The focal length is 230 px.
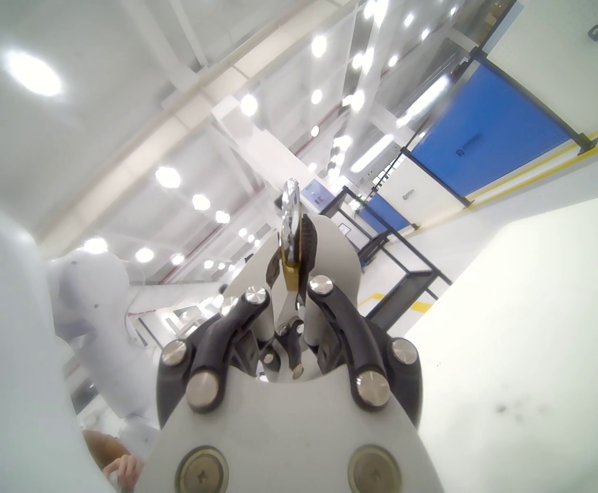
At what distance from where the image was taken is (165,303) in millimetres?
5484

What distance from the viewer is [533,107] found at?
1.533 m

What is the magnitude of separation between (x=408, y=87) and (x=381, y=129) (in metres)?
1.756

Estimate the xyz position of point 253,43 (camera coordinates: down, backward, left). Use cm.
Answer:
(-303.6, -349.5, 66.7)

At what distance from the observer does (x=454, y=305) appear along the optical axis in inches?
19.28

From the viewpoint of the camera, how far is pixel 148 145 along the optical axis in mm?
3398

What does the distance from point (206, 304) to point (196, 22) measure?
6330 millimetres

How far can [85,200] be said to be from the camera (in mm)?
3312

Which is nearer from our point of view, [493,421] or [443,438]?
[493,421]

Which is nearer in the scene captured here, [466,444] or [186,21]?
[466,444]

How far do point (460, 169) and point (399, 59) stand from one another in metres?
4.900

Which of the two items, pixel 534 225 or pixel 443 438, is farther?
pixel 534 225

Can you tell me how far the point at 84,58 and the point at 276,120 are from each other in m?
3.157

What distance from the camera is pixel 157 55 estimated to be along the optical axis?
9.439ft

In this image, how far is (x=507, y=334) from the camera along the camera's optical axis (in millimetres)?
320

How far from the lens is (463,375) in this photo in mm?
327

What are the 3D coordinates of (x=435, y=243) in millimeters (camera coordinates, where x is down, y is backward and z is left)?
(123, -2554, -1619)
